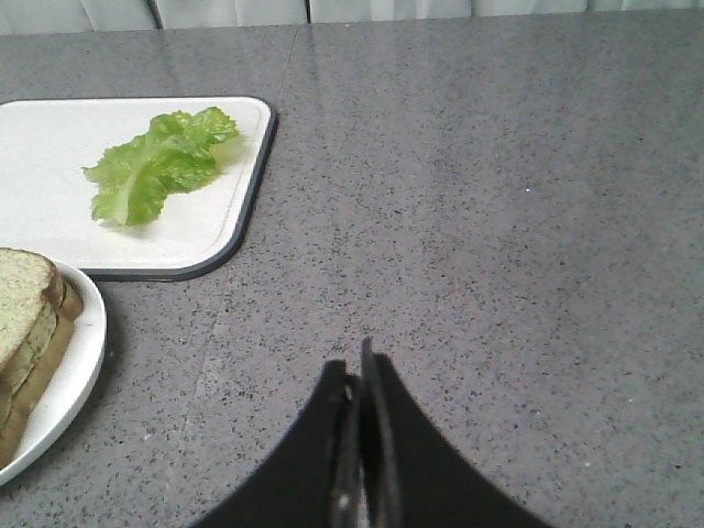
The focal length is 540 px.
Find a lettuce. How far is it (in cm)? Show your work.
Pixel: (167, 160)
Edges: (92, 210), (229, 118)
Size in the image = √((229 - 92)² + (210 - 118)²) = 165 px
Real size ≈ 13.8 cm
Depth = focal length × real size / size in the image = 540 × 13.8 / 165 = 45.2 cm
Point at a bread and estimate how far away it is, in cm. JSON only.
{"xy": [40, 305], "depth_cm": 32.8}
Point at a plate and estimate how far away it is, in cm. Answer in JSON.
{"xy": [69, 387], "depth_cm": 32.5}
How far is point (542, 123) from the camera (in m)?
0.495
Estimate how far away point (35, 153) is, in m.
0.508
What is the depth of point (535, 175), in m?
0.446
